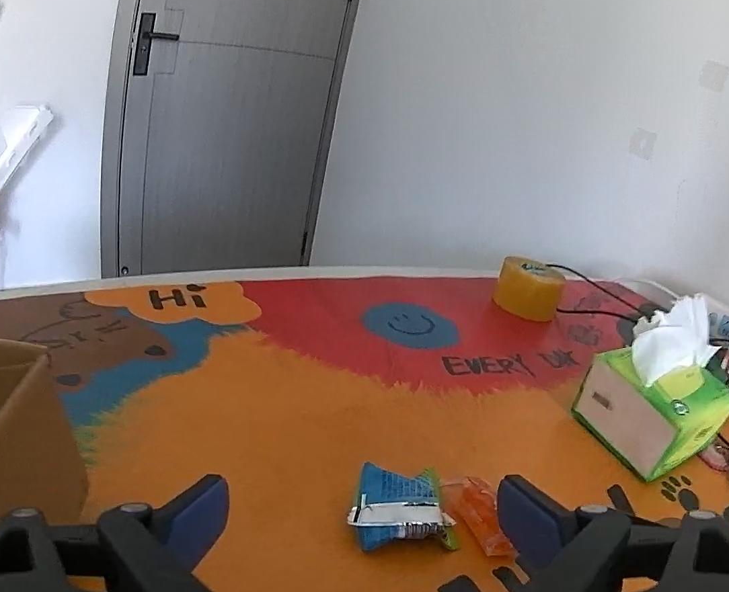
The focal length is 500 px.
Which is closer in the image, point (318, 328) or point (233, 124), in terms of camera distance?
point (318, 328)

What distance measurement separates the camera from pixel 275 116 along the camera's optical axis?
1.799 m

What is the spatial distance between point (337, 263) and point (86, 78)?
3.783 ft

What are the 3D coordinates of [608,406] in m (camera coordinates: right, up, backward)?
(0.187, -0.080, -0.346)

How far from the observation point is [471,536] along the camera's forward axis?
24.9 cm

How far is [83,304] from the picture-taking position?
1.300 feet

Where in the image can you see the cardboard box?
(1,399)

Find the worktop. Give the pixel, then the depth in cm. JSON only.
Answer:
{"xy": [303, 426], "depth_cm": 31.2}

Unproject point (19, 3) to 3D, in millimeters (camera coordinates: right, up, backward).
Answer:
(-1114, 1018, -1148)

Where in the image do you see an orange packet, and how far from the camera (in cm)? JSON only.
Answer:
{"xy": [479, 513], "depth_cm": 24.6}

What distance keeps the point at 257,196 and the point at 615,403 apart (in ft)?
5.760

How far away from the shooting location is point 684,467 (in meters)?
0.340

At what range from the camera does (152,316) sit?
40.2 cm

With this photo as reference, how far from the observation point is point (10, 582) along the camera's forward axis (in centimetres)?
5.4

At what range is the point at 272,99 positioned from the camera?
1.762 m

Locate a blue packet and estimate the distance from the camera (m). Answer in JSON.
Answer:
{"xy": [395, 508], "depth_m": 0.232}

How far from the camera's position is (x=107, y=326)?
373 mm

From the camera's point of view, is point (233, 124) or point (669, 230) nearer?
point (669, 230)

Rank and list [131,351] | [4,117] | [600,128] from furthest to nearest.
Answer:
[4,117]
[600,128]
[131,351]

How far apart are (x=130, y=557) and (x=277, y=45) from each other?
1893 mm

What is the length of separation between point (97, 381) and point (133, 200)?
61.93 inches
